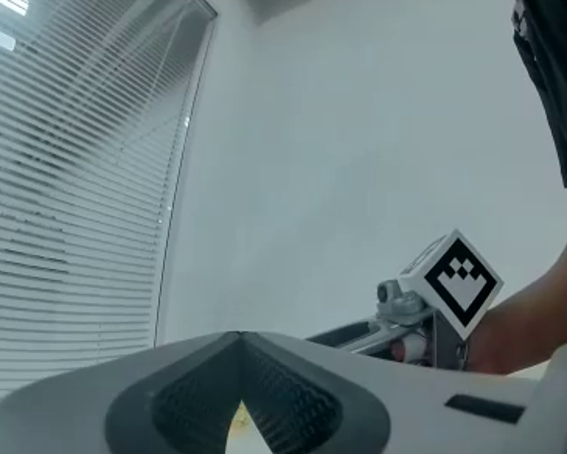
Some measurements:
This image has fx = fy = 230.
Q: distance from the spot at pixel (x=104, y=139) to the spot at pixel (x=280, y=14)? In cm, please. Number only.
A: 128.8
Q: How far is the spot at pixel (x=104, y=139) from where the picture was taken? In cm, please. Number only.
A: 49.5
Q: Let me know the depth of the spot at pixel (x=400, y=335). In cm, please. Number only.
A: 16.9
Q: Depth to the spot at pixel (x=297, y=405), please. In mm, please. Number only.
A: 70
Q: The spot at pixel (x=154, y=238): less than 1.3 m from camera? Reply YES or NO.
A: YES
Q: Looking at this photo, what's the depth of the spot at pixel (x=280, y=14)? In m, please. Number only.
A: 1.101
